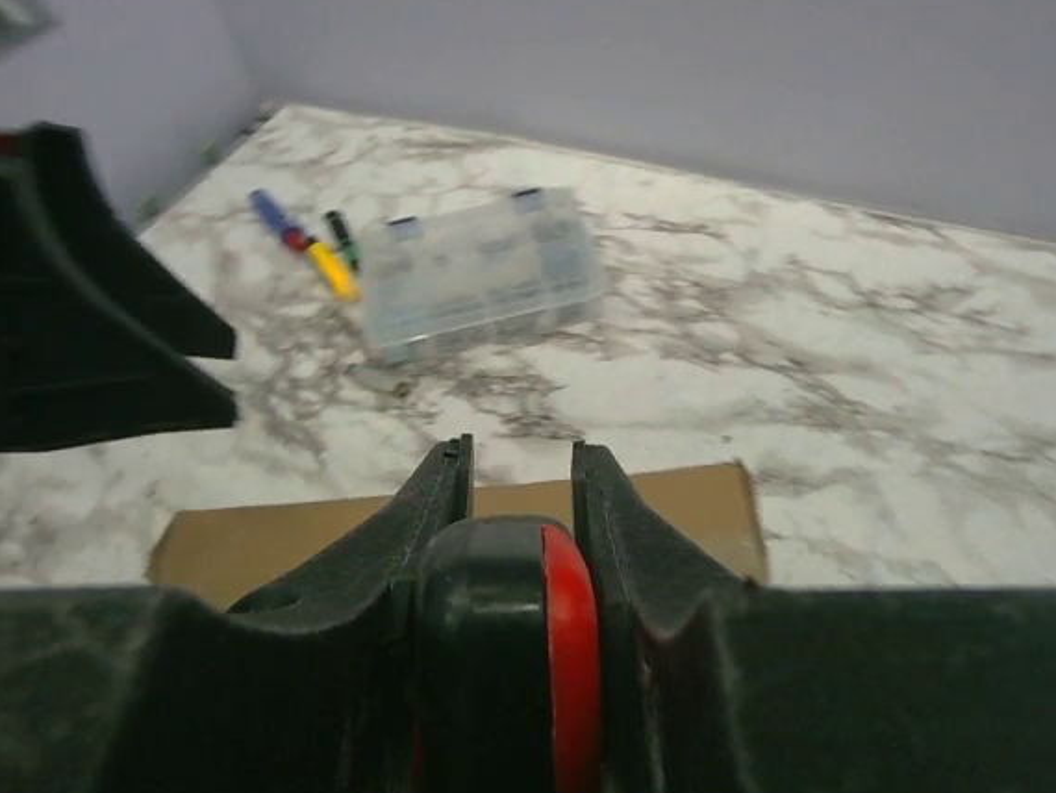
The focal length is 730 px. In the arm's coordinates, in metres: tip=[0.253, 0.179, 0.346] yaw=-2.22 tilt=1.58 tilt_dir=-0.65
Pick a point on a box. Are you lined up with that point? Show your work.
Box: pixel (215, 554)
Spot straight below the gripper: (614, 790)
Error right in the picture ≈ -0.161 m
Error up in the picture ≈ 0.060 m
Picture right, in the arm's axes = (cos(yaw), sin(yaw)) = (cos(-2.22), sin(-2.22)) = (-0.605, -0.797)
Picture up, in the arm's axes = (-sin(yaw), cos(yaw)) = (0.797, -0.605)
Move = error right × picture right + error up × picture up = -0.161 × (-0.605, -0.797) + 0.060 × (0.797, -0.605) = (0.145, 0.092) m
Target = tip + move = (0.253, 0.179) + (0.145, 0.092) = (0.398, 0.271) m
Length of the move = √(0.145² + 0.092²) = 0.172 m
Lined up (within 0.02 m)? 0.172 ≥ 0.02, so no
